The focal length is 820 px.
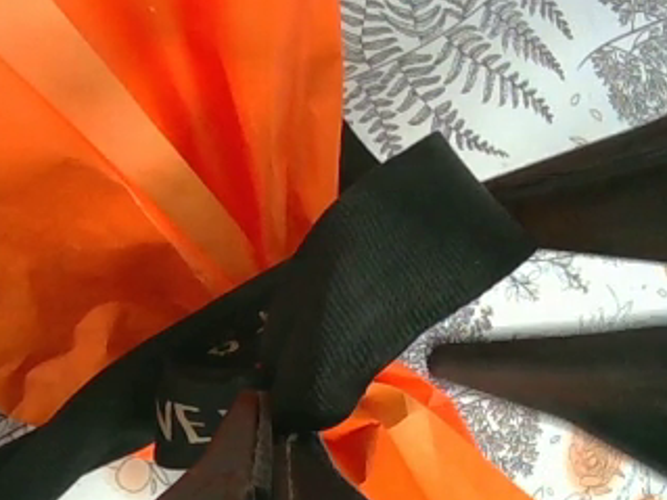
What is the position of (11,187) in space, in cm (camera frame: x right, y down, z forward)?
(-6.5, -1.3, 16.2)

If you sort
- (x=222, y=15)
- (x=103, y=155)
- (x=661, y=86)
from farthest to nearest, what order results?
(x=661, y=86)
(x=222, y=15)
(x=103, y=155)

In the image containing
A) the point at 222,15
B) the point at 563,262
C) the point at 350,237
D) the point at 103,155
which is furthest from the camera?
the point at 563,262

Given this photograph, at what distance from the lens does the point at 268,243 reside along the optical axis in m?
0.211

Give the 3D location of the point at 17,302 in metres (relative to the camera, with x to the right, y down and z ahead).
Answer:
(-0.070, 0.012, 0.176)

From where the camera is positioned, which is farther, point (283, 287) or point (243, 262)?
point (243, 262)

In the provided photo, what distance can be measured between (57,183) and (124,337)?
45mm

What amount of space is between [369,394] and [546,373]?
85 mm

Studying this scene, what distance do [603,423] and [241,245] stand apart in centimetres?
10.1

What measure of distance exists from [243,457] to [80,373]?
9.3 cm

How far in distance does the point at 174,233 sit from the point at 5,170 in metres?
0.039

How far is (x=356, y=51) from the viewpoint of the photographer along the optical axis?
0.282m

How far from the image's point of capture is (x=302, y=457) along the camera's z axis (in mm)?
109

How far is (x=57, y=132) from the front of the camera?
163mm

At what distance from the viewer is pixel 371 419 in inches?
8.16

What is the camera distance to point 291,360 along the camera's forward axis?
0.407ft

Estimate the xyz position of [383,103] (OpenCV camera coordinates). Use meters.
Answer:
(0.016, -0.049, 0.284)

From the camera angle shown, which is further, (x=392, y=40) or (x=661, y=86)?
(x=661, y=86)

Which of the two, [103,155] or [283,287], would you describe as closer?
[283,287]

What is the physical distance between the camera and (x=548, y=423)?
30.4cm

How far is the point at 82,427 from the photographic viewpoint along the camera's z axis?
0.591ft

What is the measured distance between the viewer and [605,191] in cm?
14.7

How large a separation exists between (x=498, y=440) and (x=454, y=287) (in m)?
0.182
